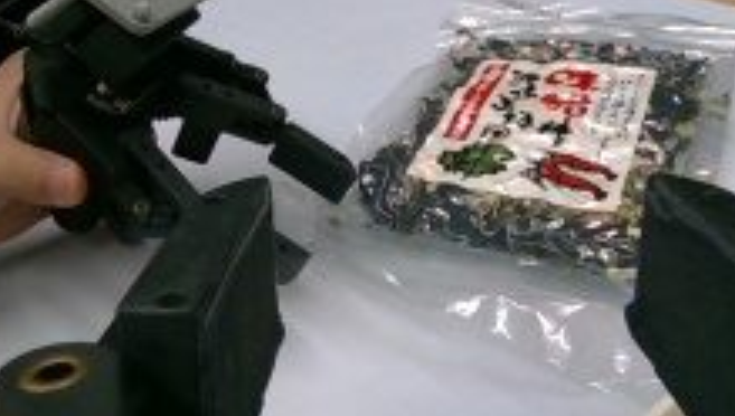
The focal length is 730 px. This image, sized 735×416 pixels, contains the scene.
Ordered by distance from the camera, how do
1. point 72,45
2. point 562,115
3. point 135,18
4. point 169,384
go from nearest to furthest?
1. point 169,384
2. point 135,18
3. point 72,45
4. point 562,115

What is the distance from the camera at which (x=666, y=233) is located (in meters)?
0.09

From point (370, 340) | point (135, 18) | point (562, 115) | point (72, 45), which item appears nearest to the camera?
point (135, 18)

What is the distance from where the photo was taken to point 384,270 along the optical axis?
326 millimetres

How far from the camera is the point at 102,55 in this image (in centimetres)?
27.4

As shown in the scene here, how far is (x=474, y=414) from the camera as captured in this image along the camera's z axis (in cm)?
26.4

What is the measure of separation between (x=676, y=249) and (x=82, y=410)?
71mm

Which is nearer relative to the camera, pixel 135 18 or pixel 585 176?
pixel 135 18

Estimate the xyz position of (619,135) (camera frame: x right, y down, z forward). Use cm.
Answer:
(12.2, -3.5, 34.7)

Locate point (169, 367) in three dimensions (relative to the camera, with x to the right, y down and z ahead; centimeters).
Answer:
(-1.9, 1.5, 7.0)

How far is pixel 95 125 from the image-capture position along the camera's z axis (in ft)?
0.95

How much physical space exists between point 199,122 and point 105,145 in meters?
0.05

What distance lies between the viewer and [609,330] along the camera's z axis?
272 millimetres

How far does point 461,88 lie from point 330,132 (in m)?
0.08

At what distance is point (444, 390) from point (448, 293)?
0.05 metres

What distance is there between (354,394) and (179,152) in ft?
0.49

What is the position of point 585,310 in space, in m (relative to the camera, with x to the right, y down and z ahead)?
(0.083, 0.039, 0.276)

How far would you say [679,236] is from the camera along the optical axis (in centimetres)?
9.1

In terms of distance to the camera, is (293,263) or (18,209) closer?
(293,263)

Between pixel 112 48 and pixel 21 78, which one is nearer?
pixel 112 48

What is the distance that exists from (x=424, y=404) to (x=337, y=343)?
48 millimetres

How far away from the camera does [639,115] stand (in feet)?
1.17

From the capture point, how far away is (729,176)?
331 millimetres
